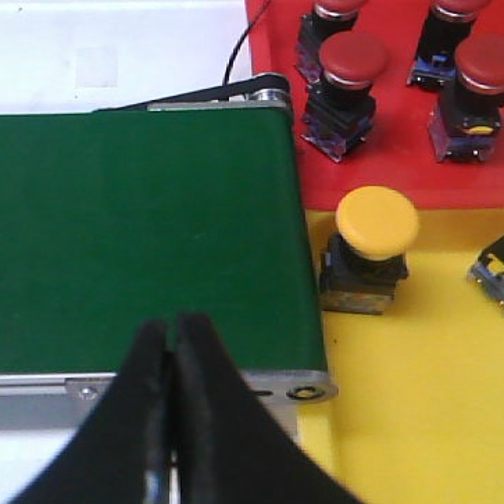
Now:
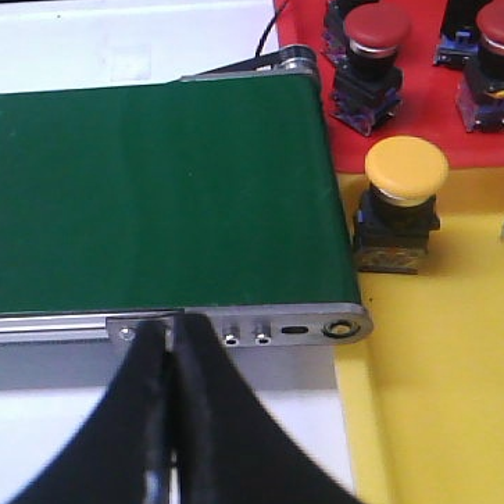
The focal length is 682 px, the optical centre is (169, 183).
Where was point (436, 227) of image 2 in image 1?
[404, 276]
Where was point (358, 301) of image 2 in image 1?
[324, 366]
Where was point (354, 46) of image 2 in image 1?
[328, 76]
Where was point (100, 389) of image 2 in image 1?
[59, 433]
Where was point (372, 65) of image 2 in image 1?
[346, 95]
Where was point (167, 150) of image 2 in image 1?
[133, 189]
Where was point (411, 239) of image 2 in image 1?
[378, 286]
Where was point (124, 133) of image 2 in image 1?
[88, 168]
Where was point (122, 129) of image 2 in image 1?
[87, 163]
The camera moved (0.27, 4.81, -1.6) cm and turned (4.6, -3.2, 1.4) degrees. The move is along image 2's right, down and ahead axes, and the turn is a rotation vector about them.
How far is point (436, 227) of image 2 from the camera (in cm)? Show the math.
In image 1: (404, 276)
Lens distortion: small
Without the rotation = (404, 276) rotated by (-4.6, 3.2, -1.4) degrees = (454, 329)
Parallax in y = 329 − 227 = 102 px
Pixels from centre = 329 − 183 = 146 px
Depth = (focal length × move down − pixels from centre × move ahead) ÷ parallax = (682 × 4.81 − 146 × (-1.6)) ÷ 102 = (3280.42 − (-233.6)) ÷ 102 = 3514.02 ÷ 102 = 34.5 cm
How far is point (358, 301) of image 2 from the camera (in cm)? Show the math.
In image 1: (324, 366)
Lens distortion: small
Without the rotation = (324, 366) rotated by (-4.6, 3.2, -1.4) degrees = (374, 425)
Parallax in y = 425 − 301 = 124 px
Pixels from centre = 425 − 183 = 242 px
Depth = (focal length × move down − pixels from centre × move ahead) ÷ parallax = (682 × 4.81 − 242 × (-1.6)) ÷ 124 = (3280.42 − (-387.2)) ÷ 124 = 3667.62 ÷ 124 = 29.6 cm
